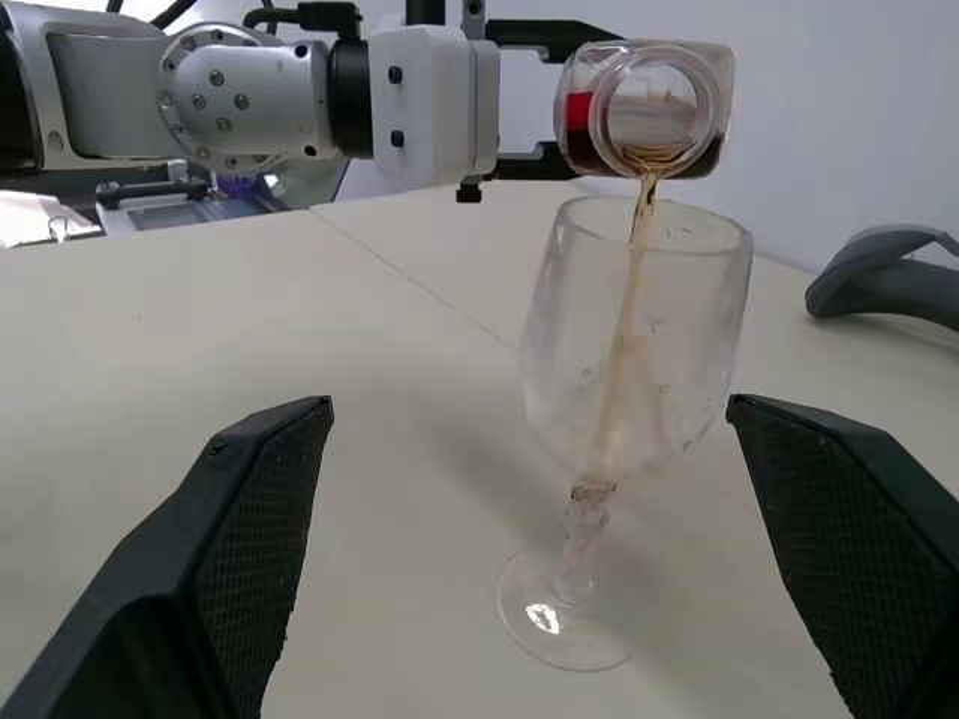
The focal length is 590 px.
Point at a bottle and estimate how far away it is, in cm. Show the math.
Position in the image: (645, 105)
Edge pixels: (555, 106), (730, 110)
Apparent size = √((730 - 555)² + (110 - 106)²) = 175 px
Real size ≈ 5.6 cm
Depth = focal length × real size / apparent size = 590 × 5.6 / 175 = 18.9 cm
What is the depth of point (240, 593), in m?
0.07
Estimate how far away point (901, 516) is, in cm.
6.4
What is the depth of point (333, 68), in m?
0.22
